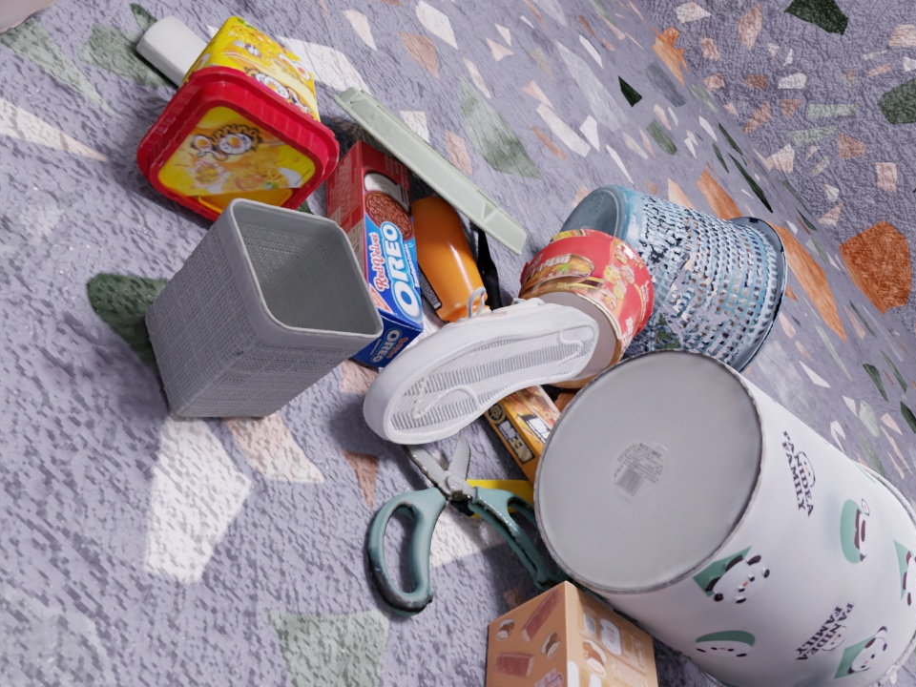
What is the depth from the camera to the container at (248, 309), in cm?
53.7
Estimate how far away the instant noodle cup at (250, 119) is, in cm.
64.3
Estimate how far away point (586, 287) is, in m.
0.802
